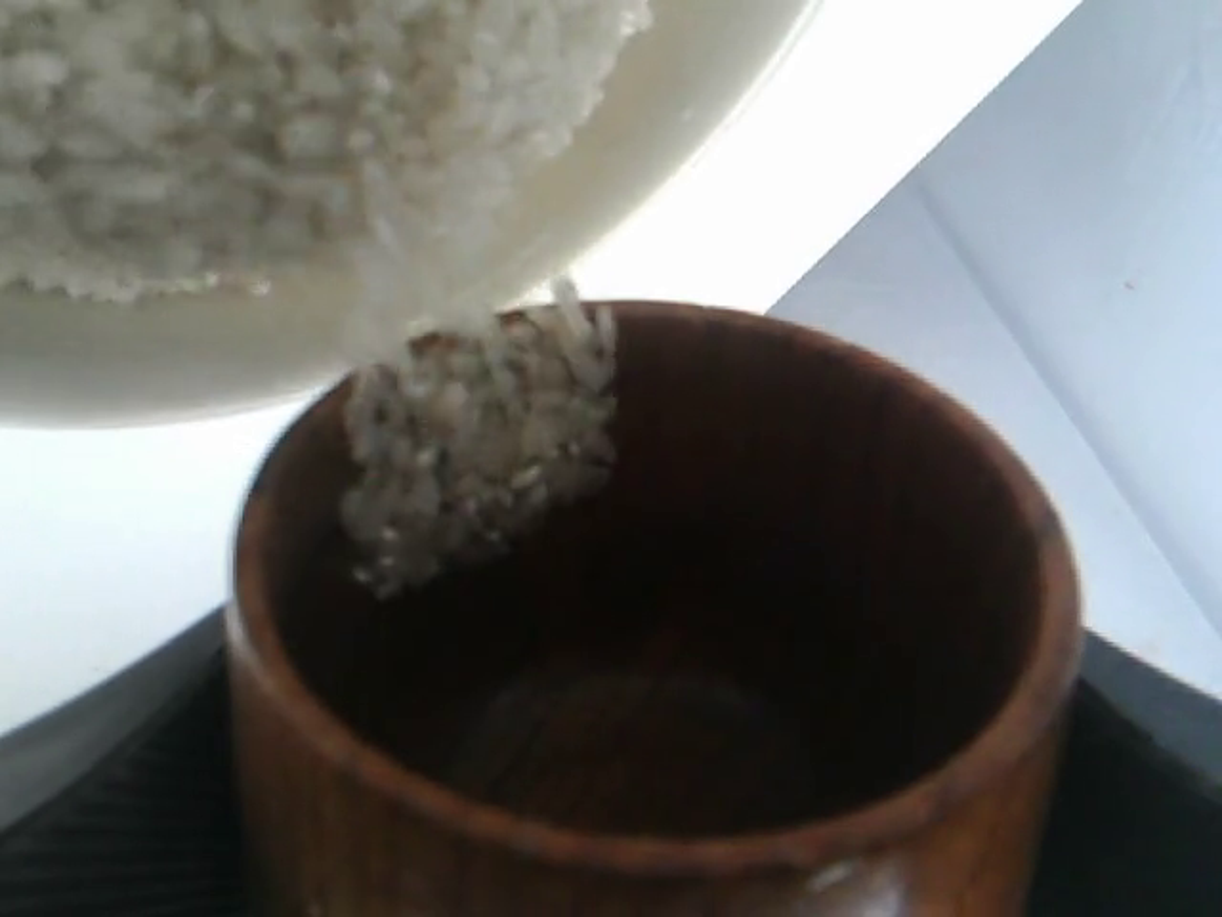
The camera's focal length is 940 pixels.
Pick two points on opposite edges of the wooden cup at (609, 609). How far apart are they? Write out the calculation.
Real span ≈ 7.1 cm
Edge pixels: (233, 609), (1079, 609)
Apparent span = 1079 − 233 = 846 px
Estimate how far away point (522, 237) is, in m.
0.15
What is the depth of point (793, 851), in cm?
6.1
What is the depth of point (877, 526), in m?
0.11
